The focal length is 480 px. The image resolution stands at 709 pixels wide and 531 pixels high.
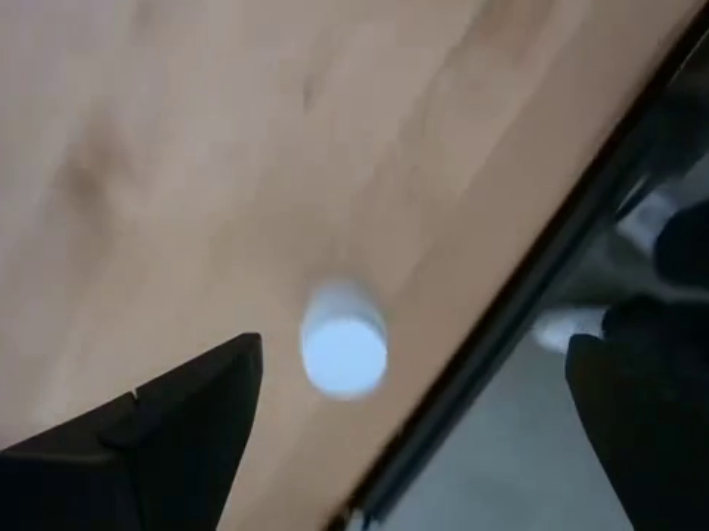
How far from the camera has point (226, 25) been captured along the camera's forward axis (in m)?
0.239

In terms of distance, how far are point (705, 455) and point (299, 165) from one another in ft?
0.716

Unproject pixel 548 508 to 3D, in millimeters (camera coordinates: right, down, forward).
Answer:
(122, 153, 297)

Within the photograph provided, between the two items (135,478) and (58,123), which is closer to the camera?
(135,478)

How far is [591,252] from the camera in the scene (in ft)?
0.863

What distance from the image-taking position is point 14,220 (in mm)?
253

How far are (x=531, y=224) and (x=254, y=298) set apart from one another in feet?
0.521

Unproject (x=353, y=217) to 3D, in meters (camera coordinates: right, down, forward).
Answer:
(0.000, -0.026, 0.260)

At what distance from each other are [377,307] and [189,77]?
0.156 meters

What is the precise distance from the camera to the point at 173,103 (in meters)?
0.245

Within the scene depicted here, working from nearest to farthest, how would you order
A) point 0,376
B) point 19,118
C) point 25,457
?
point 25,457 → point 19,118 → point 0,376

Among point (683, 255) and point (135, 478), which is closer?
point (135, 478)

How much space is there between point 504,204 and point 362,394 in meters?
0.135

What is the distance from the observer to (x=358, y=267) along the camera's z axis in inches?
10.45

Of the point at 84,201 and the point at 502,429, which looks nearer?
the point at 84,201

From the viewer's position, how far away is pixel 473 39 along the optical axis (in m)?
0.245

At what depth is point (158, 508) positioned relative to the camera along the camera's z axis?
0.066 m

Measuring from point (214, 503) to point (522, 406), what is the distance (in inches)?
9.31

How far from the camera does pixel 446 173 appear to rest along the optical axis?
0.258 m

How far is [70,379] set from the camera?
0.271 metres

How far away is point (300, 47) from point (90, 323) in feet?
0.617

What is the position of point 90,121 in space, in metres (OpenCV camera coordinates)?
(-0.136, -0.074, 0.245)

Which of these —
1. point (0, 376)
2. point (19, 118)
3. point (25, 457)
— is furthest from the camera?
point (0, 376)
